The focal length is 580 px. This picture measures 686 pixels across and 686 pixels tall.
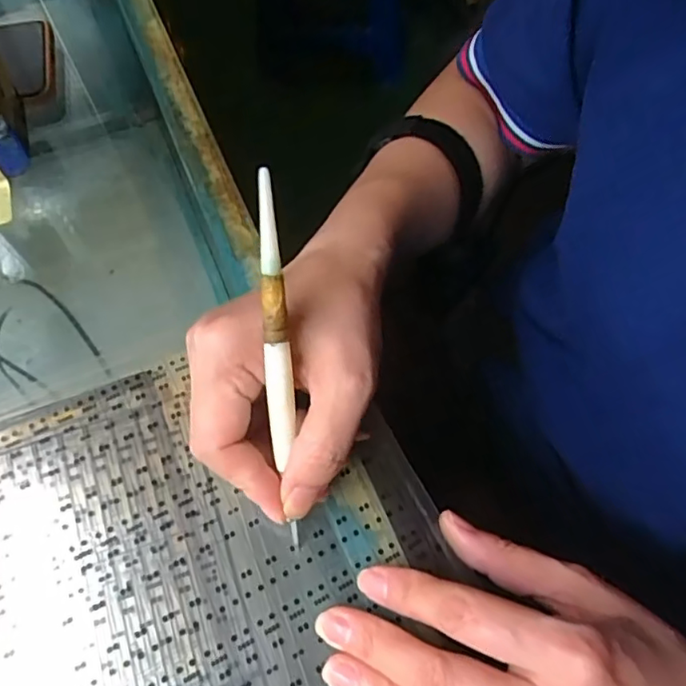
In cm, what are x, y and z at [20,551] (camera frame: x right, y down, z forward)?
(-13.2, 8.5, 23.5)

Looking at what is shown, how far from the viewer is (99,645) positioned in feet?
0.724

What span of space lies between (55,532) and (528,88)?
315 millimetres

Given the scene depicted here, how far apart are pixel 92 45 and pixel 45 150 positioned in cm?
11.4

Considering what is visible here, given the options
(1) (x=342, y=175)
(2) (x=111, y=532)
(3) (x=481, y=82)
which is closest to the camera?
(2) (x=111, y=532)

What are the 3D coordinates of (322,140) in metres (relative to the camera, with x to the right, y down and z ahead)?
(-0.060, -0.592, 1.681)

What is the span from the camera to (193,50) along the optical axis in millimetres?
1347

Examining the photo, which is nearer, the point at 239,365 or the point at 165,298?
the point at 239,365

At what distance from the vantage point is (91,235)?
52.5 cm

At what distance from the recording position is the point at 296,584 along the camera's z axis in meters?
0.235

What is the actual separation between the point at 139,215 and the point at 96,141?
0.106 metres

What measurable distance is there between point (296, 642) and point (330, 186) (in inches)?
65.33

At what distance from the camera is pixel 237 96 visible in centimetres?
147.8

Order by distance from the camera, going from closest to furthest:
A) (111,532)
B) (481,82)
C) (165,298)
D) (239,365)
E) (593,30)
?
(239,365)
(111,532)
(593,30)
(481,82)
(165,298)

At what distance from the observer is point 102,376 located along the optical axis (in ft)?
1.567

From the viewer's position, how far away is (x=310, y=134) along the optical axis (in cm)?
165.4

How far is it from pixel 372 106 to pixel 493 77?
57.48 inches

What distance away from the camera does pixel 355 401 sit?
0.217 m

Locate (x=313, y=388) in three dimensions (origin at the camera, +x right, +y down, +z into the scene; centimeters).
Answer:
(-1.1, 1.7, 22.0)

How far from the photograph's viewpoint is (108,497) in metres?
0.246

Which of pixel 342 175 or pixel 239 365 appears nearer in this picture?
pixel 239 365

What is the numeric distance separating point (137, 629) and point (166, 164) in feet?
1.487

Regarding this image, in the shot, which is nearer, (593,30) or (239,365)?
(239,365)
